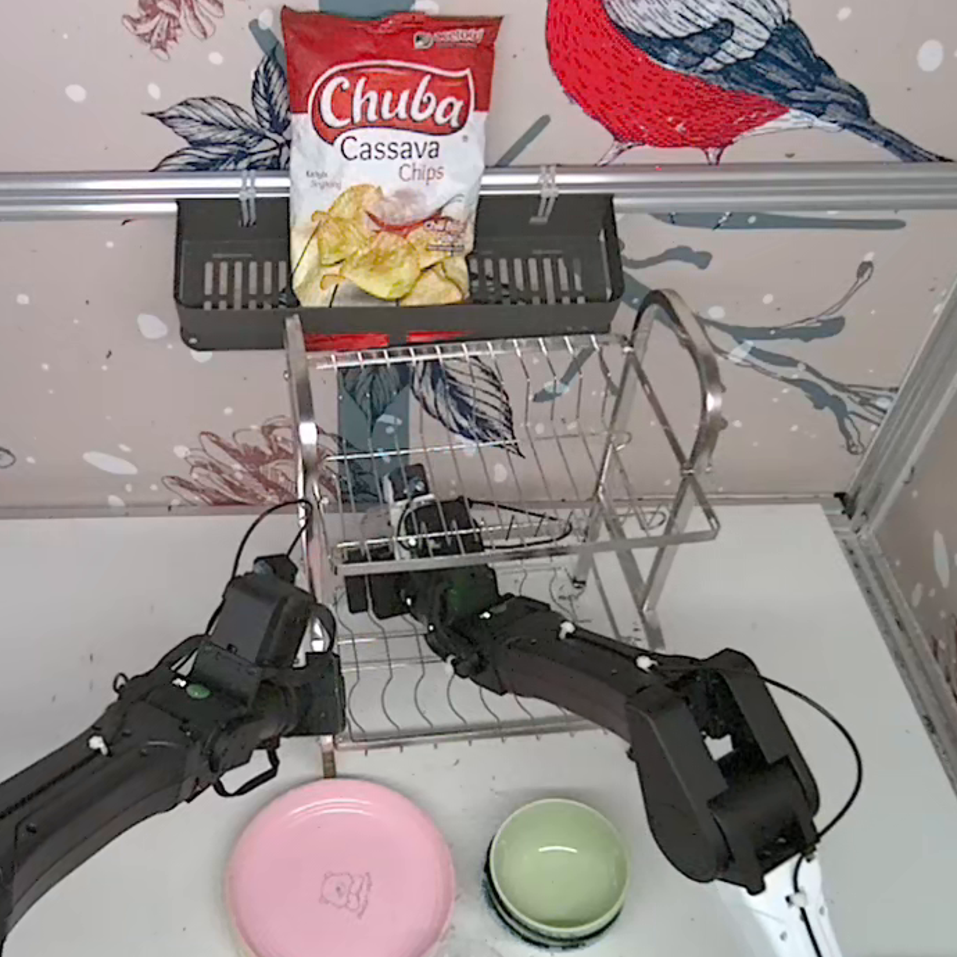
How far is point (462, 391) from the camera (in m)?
1.174
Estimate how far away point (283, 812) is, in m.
0.937
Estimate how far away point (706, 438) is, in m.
0.788
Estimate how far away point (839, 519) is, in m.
1.257
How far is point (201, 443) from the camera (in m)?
1.213
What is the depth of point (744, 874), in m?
0.627
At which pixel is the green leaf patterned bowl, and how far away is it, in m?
(551, 907), 0.876 m
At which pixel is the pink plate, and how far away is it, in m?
(334, 877), 0.908 m
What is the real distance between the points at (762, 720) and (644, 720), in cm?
8.8
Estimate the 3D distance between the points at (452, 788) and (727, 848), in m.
0.393
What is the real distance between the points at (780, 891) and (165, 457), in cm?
84.4
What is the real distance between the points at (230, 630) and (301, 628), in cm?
5.3
